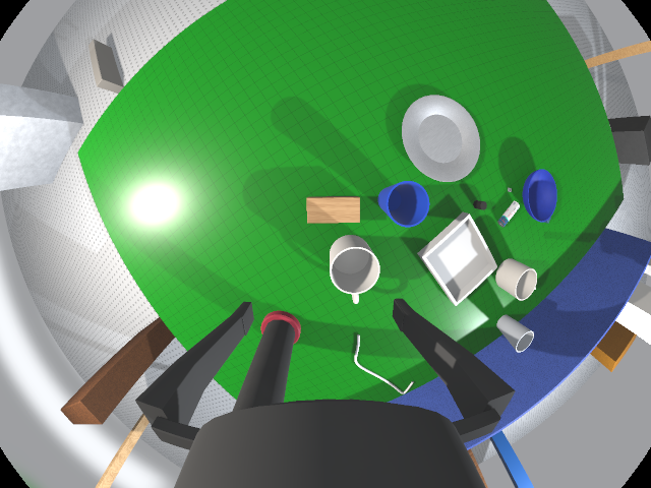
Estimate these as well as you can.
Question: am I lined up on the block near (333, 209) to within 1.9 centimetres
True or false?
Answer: False.

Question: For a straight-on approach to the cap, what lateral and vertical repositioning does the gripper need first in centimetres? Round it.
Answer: right: 33 and up: 6

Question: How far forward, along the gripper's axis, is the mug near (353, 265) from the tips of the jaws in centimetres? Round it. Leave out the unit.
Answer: 33

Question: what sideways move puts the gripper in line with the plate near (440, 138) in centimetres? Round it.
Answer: right: 24

